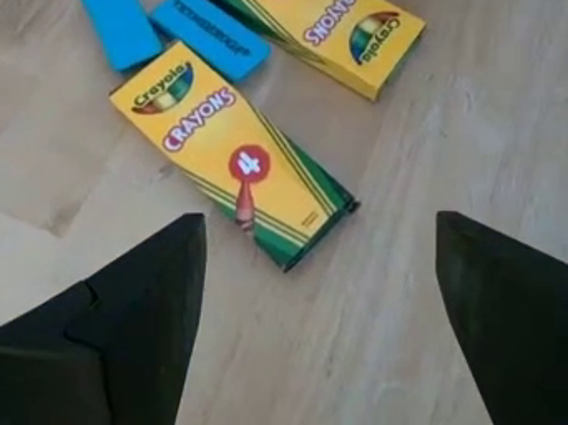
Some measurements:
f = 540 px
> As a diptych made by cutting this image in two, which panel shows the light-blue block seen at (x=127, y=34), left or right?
Left
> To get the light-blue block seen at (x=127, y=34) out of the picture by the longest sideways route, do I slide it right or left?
Right
